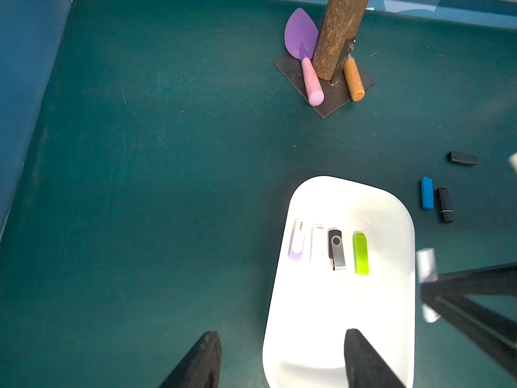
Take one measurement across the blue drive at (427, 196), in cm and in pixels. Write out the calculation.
Real span ≈ 5.2 cm
Edges: (426, 176), (428, 209)
Apparent span = √((428 - 426)² + (209 - 176)²) = 33 px
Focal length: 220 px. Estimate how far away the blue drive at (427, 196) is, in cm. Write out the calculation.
Depth = focal length · real span / apparent span = 220 · 5.2 / 33 = 34.7 cm
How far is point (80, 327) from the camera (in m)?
0.259
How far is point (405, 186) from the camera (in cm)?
35.9
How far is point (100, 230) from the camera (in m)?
0.289
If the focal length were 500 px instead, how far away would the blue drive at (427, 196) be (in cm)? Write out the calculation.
Depth = focal length · real span / apparent span = 500 · 5.2 / 33 = 78.8 cm
